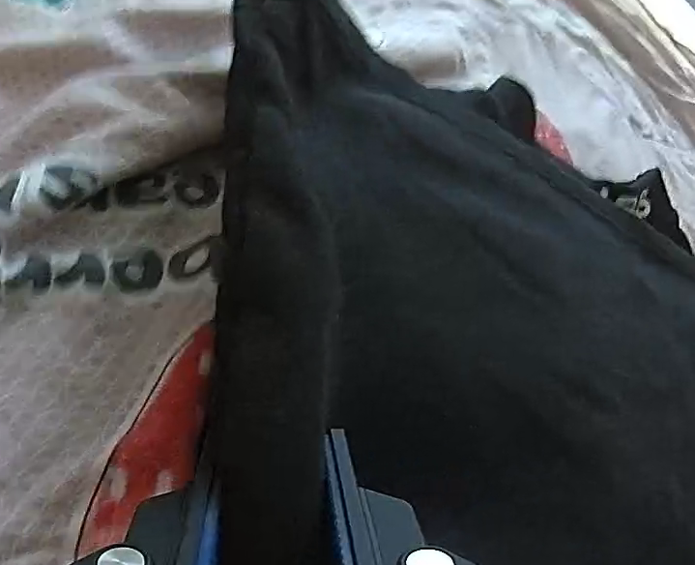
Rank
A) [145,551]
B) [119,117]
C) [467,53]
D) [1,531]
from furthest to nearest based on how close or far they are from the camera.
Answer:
[467,53] > [119,117] > [1,531] > [145,551]

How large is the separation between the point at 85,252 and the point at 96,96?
0.191 ft

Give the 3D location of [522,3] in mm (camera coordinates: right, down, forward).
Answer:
(157, -240, 461)

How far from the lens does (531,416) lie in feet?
0.59

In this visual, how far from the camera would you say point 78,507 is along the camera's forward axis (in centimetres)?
12.0

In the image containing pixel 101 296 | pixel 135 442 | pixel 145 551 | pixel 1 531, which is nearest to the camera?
pixel 145 551

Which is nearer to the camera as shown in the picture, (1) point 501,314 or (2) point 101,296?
(2) point 101,296

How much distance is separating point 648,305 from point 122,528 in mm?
253

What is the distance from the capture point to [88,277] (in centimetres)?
15.4

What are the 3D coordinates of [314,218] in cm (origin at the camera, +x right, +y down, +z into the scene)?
(-0.8, -1.5, 14.2)

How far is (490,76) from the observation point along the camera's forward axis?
1.160 feet

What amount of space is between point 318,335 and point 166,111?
10.5 cm

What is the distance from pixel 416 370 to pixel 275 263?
0.188ft

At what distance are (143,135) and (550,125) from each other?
28.0cm

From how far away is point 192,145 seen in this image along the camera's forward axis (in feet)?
0.62

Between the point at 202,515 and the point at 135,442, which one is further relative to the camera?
the point at 135,442

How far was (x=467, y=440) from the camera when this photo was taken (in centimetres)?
16.3

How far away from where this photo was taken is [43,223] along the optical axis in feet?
0.49

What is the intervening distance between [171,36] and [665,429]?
0.26m

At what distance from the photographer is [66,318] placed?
145 millimetres

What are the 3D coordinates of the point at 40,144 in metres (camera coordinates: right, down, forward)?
(-0.092, -0.043, 0.161)

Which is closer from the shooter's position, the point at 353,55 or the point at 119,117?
the point at 119,117

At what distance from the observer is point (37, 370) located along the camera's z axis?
5.24 inches
